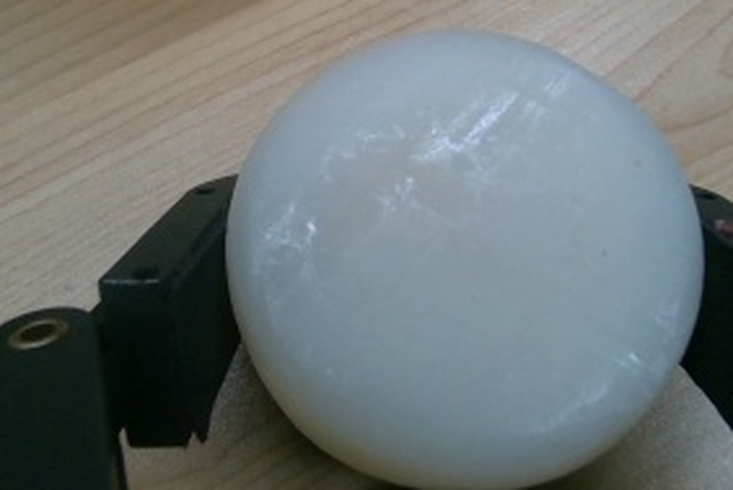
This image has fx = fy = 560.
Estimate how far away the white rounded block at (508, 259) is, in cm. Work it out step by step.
Physical size ≈ 6.0 cm
Edges: (229, 259), (700, 259)
Apparent size = 700 - 229 = 471 px
Distance from the camera = focal length * physical size / apparent size = 560 * 6.0 / 471 = 7.1 cm
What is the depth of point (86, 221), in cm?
11.3
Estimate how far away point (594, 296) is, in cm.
6.6
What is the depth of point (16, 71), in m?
0.13
